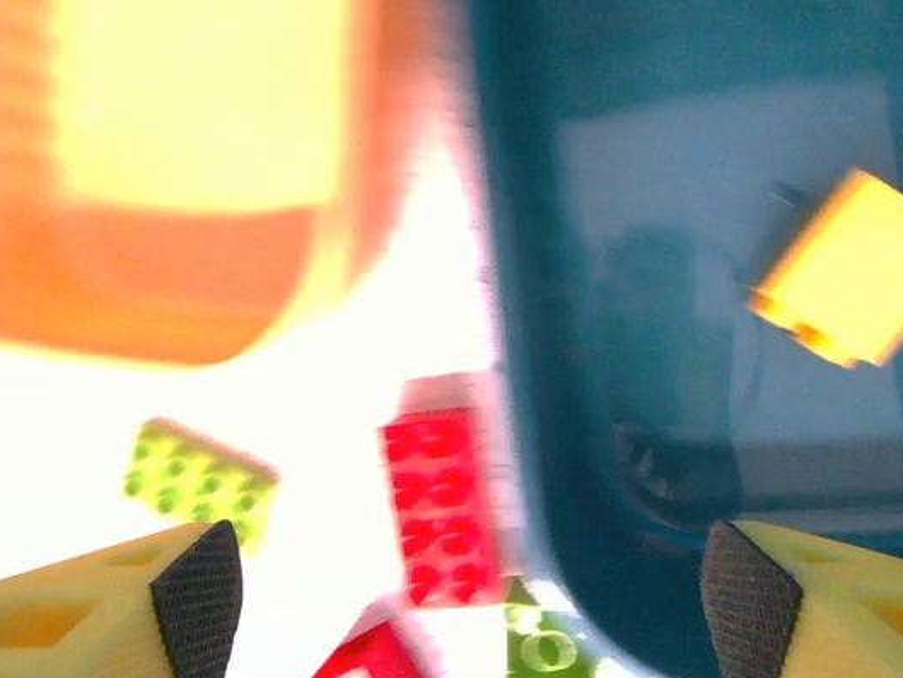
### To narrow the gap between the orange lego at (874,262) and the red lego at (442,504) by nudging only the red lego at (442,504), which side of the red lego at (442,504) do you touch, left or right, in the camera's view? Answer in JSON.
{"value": "left"}

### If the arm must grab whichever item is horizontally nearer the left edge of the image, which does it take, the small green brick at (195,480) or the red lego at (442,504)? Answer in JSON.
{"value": "the small green brick"}

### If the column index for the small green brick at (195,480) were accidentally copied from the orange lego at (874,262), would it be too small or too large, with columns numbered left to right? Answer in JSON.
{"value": "too large"}

